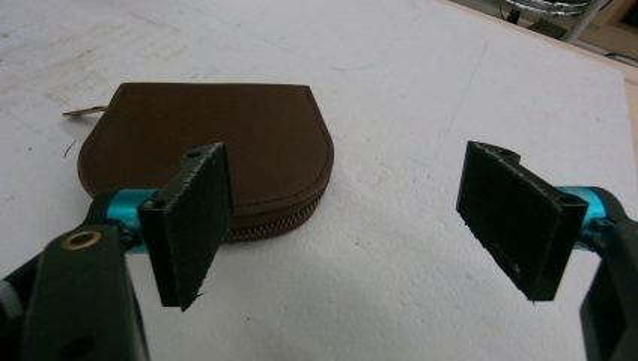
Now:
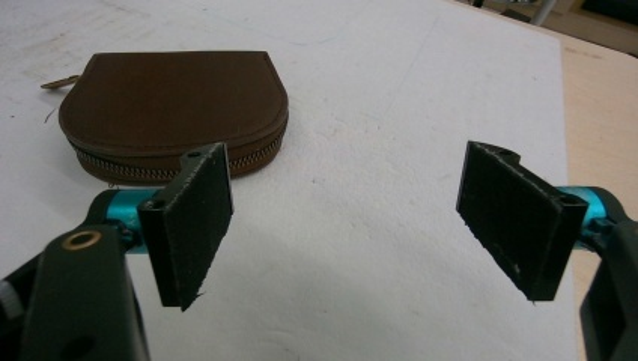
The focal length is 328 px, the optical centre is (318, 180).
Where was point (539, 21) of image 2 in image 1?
[575, 34]
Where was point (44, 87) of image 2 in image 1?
[66, 115]
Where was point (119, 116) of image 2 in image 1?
[144, 167]
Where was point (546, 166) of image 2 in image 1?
hidden
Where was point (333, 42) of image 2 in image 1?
[375, 69]
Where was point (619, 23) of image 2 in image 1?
out of view
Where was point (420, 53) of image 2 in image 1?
[470, 84]
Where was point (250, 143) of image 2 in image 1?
[291, 206]
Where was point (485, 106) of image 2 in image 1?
[545, 152]
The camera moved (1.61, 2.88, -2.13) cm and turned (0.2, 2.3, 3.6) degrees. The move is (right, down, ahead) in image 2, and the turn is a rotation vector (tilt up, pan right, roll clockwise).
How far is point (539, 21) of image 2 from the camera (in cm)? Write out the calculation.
Same point in image 1: (575, 34)
Lens distortion: small
Without the rotation = (575, 34) rotated by (-0.2, -2.3, -3.6) degrees = (545, 25)
Shift in x = 545 - 539 = 6 px, too small to triangulate
Depth ≈ 151.8 cm
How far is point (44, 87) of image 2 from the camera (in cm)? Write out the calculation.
Same point in image 1: (66, 115)
Lens distortion: small
Without the rotation = (66, 115) rotated by (-0.2, -2.3, -3.6) degrees = (41, 131)
Shift in y = 131 - 87 = 44 px
Pixels from centre = 131 - 180 = -49 px
Depth = (focal length * move down - pixels from centre * move ahead) / shift = (328 * 2.88 - (-49) * (-2.13)) / 44 = (944.64 - 104.37) / 44 = 840.27 / 44 = 19.1 cm
